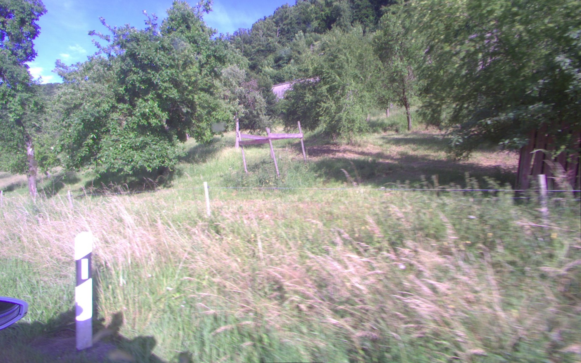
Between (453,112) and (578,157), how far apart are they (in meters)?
2.55

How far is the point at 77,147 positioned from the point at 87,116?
1797mm

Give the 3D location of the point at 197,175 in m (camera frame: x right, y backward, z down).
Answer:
(-4.44, -14.12, -0.51)

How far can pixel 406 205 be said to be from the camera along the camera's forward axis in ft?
22.6

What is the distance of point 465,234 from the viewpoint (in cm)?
354

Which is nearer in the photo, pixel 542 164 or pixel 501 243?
pixel 501 243

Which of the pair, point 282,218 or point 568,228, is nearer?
point 568,228

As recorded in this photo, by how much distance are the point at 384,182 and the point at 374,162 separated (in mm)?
2622

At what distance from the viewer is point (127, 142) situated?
11648mm

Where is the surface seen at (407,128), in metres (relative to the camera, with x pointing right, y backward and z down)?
(9.47, -24.15, -4.60)

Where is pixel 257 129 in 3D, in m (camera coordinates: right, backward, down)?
(-3.37, -30.22, -5.63)

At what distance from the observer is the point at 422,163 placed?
11983 mm

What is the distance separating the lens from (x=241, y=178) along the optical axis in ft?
34.3

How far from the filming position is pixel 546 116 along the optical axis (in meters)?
5.99

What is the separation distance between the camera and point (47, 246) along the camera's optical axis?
5.66 meters

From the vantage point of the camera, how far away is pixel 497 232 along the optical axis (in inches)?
133

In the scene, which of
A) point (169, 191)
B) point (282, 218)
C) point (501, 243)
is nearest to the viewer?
point (501, 243)

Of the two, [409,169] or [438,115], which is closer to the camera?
[438,115]

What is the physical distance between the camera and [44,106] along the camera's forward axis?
13282 mm

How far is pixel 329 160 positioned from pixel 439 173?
16.2ft

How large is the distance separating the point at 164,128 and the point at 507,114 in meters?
12.4

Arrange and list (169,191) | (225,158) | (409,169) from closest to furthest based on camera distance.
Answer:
(409,169) < (169,191) < (225,158)

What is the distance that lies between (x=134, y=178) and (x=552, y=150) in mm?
16887
